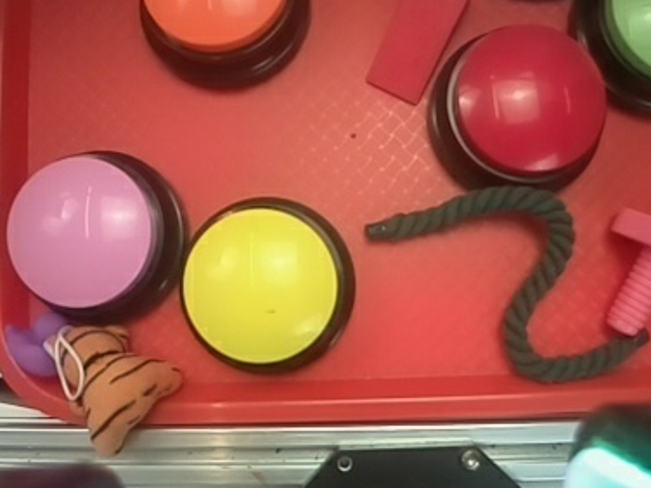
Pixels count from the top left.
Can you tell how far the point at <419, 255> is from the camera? 29 cm
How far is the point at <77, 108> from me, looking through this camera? 31 cm
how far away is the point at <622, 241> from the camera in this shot 29 cm
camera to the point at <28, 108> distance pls 31 cm
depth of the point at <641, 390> 27 cm
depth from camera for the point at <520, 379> 28 cm
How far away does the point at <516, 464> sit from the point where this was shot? 27 cm
